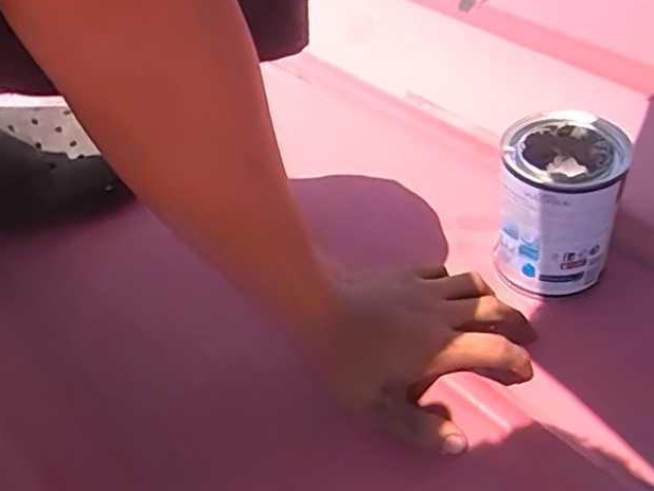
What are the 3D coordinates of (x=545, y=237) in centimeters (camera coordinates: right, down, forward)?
(14.3, -0.6, 41.7)

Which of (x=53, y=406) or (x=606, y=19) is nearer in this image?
(x=53, y=406)

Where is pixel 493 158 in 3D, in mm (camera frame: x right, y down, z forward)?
(144, -75, 554)

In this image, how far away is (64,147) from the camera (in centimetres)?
58.8

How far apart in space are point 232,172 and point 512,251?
0.737ft

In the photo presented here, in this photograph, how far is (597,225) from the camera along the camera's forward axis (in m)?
0.409

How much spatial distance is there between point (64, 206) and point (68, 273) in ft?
0.191

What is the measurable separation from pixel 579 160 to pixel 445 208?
0.124 metres

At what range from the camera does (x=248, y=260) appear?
341mm

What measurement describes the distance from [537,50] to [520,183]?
1.285 feet

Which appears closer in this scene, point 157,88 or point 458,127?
point 157,88

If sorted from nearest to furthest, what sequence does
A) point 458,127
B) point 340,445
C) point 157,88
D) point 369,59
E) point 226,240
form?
point 157,88, point 226,240, point 340,445, point 458,127, point 369,59

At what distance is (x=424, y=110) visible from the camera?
620mm

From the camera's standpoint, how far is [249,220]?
0.331 metres

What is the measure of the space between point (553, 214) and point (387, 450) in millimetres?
179

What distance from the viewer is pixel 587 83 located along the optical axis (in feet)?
2.250

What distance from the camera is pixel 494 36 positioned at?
759mm

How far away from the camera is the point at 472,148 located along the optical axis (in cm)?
57.2

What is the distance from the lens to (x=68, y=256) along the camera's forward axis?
1.774 feet

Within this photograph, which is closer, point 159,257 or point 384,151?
point 159,257

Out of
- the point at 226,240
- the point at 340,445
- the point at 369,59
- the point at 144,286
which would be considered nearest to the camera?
the point at 226,240

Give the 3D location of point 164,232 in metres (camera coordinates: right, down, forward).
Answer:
(-0.122, -0.009, 0.520)

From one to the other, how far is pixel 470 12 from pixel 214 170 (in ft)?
1.901
